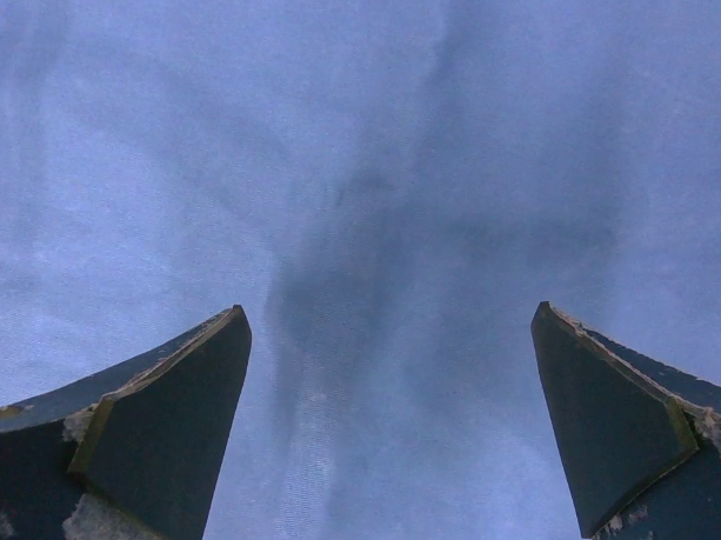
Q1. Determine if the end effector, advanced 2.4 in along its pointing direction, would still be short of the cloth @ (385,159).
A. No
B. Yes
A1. A.

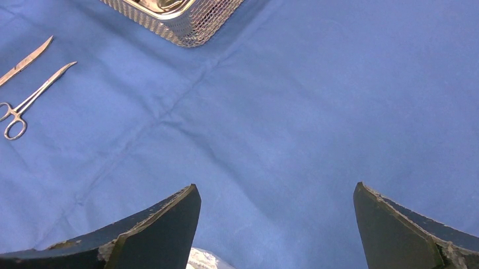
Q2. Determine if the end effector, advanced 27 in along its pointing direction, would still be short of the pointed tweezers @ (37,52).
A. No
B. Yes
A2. A.

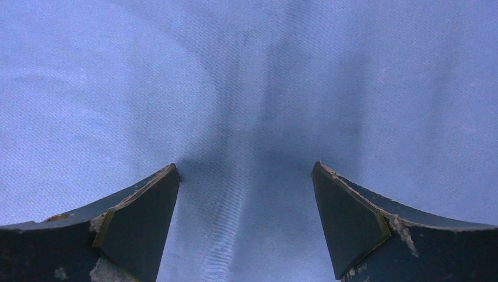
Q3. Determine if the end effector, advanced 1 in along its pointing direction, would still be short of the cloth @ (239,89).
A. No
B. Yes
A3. B.

